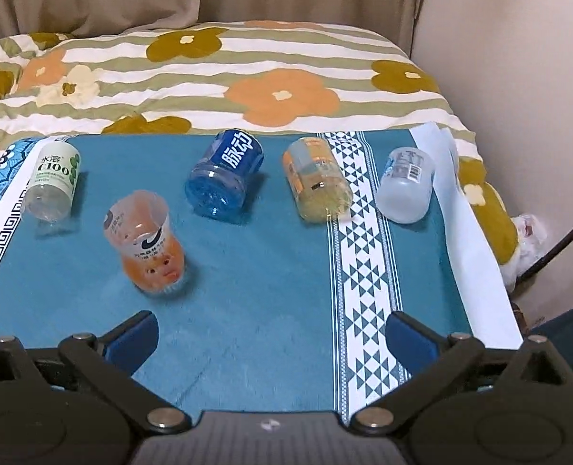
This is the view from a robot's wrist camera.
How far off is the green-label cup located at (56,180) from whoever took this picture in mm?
341 mm

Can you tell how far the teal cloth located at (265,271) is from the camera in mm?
349 mm

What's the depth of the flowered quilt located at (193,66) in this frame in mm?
952 mm

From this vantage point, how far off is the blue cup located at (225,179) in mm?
346 mm

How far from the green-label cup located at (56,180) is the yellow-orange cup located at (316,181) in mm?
290 mm

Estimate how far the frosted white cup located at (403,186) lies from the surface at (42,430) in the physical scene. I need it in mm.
363 mm

